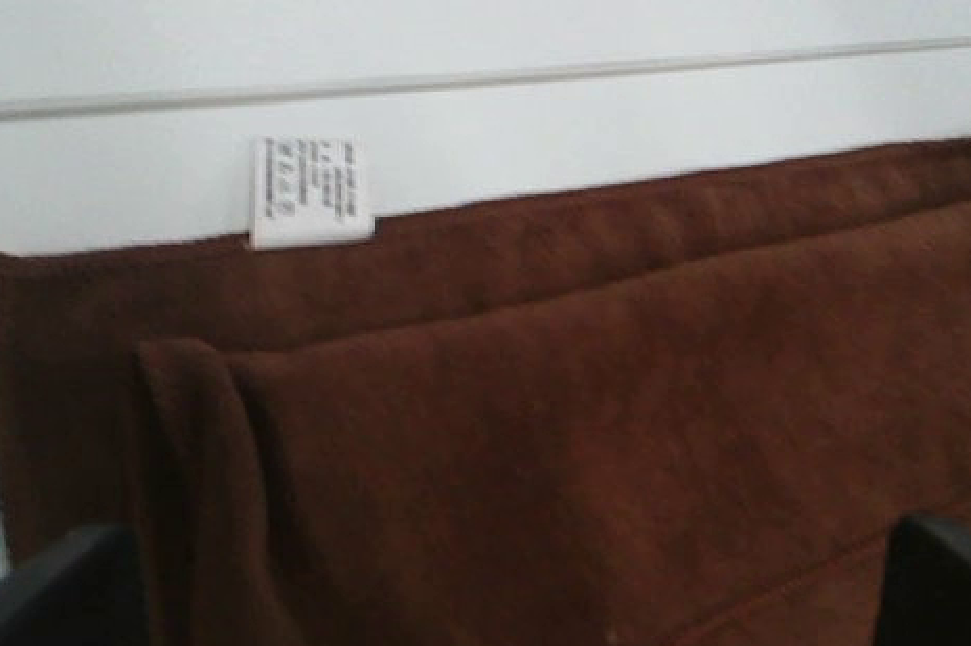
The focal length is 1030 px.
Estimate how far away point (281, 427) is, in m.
0.219
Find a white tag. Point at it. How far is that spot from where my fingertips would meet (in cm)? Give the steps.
Where the fingertips would meet: at (512, 593), depth ≈ 12.1 cm
White tag: at (310, 191), depth ≈ 24.2 cm
Ahead = object depth - fingertip depth = 24.2 - 12.1 = 12.1 cm
Right of the fingertips ≈ -4.7 cm
Down from the fingertips ≈ -6.2 cm
Straight-line distance = √(ahead² + right² + down²) = √(12.1² + (-4.7)² + (-6.2)²) = 14.4 cm
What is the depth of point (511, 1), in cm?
28.8
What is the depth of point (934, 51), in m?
0.356
